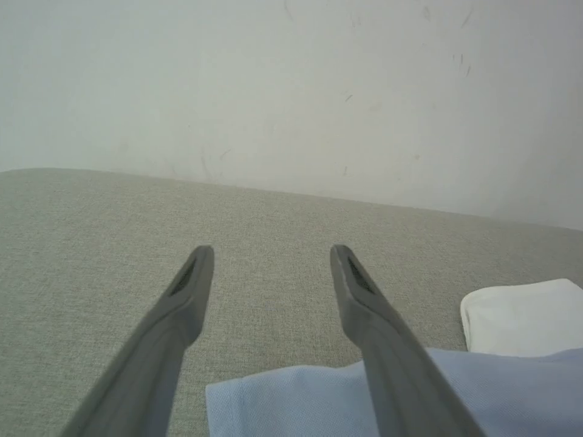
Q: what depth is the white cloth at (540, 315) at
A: About 26.1 cm
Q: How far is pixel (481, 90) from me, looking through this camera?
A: About 50.1 cm
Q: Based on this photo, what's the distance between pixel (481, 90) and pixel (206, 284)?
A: About 58.4 cm
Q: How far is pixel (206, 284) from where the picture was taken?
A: About 9.2 cm
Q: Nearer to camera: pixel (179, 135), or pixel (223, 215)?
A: Pixel (223, 215)
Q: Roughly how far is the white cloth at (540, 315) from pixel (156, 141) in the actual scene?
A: About 58.1 cm
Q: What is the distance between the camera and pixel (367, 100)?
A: About 50.6 cm
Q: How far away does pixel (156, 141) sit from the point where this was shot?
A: About 53.6 cm
